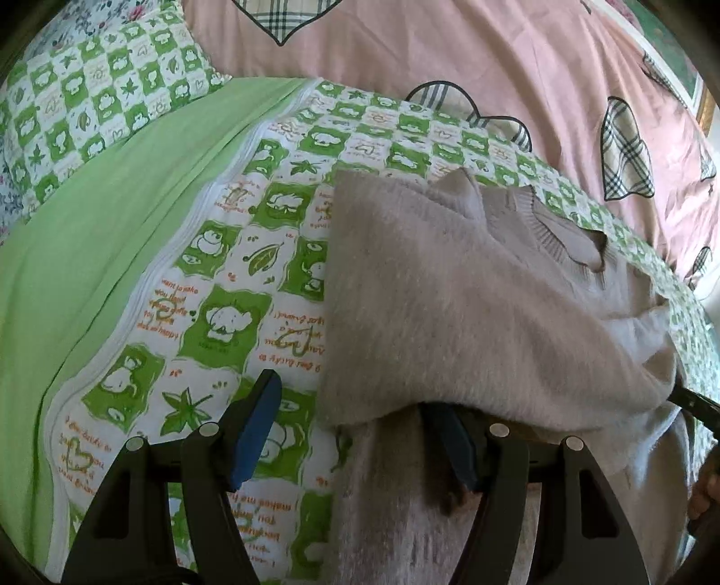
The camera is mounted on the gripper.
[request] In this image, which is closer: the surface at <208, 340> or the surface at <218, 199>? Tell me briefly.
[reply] It's the surface at <208, 340>.
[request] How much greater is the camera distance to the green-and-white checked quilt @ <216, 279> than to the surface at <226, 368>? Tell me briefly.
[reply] 1.0 inches behind.
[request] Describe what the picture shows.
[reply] A beige knitted sweater lies partly folded on a bed with green-and-white patterned bedding, with dark gripper jaws in the foreground and pink fabric with plaid hearts behind.
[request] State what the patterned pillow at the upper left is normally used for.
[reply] It is normally used to support the head while resting or sleeping.
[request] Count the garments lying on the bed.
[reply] One garment.
